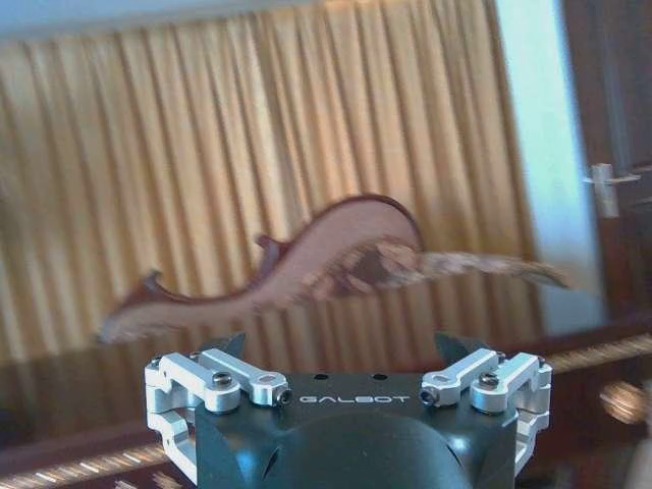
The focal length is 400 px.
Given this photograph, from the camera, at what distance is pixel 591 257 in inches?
73.98

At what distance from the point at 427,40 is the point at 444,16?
0.654ft

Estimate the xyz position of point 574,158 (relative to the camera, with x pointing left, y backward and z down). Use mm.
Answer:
(-1192, -1870, -417)

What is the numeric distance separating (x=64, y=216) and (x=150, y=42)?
1.190 m

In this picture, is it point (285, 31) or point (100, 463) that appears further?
point (285, 31)

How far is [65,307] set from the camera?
244.1 centimetres

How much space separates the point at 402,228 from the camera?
6.666 feet

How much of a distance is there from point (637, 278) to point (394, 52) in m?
1.889

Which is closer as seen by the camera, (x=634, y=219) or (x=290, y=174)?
(x=634, y=219)

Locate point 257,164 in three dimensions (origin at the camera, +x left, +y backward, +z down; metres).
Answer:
(0.401, -2.490, -0.513)

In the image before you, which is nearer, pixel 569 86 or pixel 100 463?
pixel 100 463

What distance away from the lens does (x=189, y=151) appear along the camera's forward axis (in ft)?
8.117

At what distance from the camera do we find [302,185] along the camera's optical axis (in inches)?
101.13

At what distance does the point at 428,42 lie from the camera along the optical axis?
2.617 meters

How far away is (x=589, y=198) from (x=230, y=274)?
1.981m

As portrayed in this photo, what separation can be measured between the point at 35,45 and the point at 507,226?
3.178m

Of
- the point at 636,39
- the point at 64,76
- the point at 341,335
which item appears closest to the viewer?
the point at 341,335

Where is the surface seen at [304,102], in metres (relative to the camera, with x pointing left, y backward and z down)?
(0.113, -2.561, -0.928)

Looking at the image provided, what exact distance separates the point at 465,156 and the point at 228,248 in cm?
166.1

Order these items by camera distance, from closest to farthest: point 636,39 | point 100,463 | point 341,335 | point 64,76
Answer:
point 100,463
point 341,335
point 636,39
point 64,76

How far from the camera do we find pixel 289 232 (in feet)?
8.145

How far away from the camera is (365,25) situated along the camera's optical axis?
2578 mm

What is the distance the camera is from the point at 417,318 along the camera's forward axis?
0.637 meters
